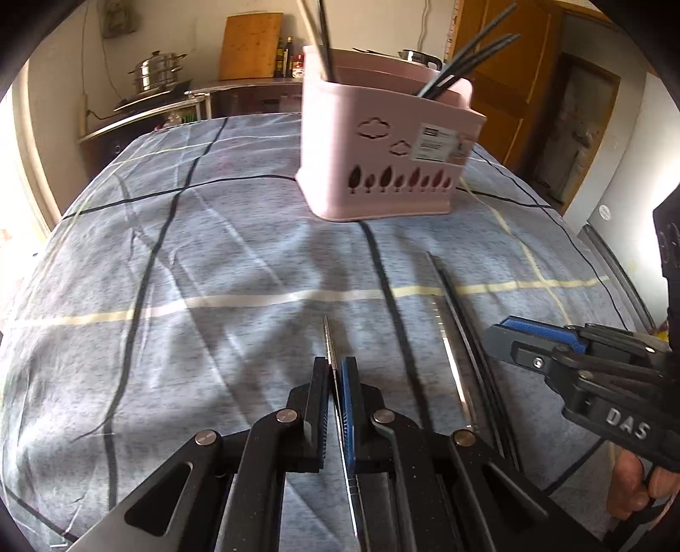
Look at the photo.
Seen from the camera, point (x=434, y=339) lies at a depth of 5.7 inches.
The distance between the lens and point (x=557, y=321) is 6.5 inches.
The scene depth at point (x=150, y=333) is 4.8 inches.
A string stretched from point (x=150, y=333) to point (x=174, y=217) would measure 4.5 inches.
